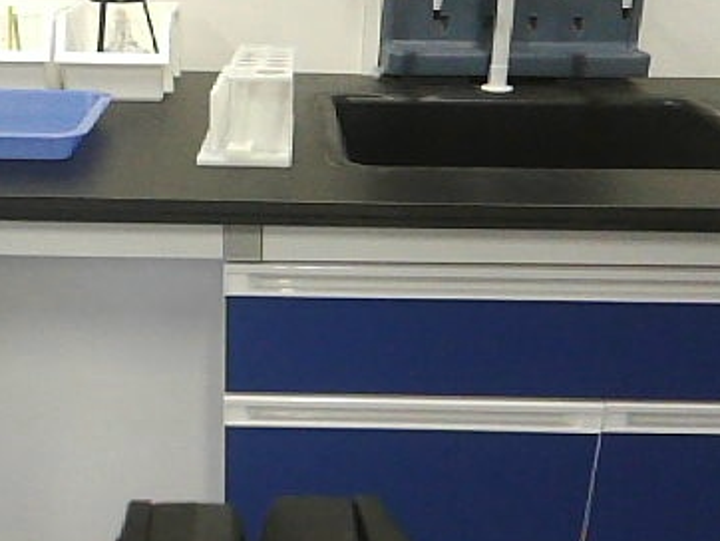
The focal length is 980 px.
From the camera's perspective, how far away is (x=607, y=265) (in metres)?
0.986

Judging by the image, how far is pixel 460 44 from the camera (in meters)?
1.579

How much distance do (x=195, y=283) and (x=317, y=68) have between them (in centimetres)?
47.1

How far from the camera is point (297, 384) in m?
1.006

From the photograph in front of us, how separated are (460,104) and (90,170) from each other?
619mm

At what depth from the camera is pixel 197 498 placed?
145.1 cm

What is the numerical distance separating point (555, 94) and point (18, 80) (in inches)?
30.11

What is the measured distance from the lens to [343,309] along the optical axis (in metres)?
0.982

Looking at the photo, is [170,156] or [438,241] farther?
[170,156]

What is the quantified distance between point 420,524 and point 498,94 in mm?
682

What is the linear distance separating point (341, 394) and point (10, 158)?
1.404 feet

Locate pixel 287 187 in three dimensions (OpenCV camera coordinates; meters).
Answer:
(-0.072, -0.081, 0.968)

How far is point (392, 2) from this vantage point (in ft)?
5.130

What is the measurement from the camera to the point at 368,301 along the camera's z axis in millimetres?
982

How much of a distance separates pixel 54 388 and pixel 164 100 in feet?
1.448

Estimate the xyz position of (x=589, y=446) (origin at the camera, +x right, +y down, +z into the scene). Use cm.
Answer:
(23.6, 18.4, 105.2)

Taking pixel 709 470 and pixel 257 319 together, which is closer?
pixel 257 319

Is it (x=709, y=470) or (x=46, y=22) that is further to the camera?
(x=46, y=22)

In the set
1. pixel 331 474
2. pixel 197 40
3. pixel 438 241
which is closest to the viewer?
pixel 438 241

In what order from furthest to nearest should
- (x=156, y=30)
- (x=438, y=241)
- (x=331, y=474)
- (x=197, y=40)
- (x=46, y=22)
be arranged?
(x=197, y=40) → (x=156, y=30) → (x=46, y=22) → (x=331, y=474) → (x=438, y=241)

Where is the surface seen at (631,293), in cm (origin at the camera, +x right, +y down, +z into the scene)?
(26.1, 2.3, 99.8)

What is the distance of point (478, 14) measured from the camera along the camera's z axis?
1583 millimetres

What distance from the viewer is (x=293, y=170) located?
1.032m
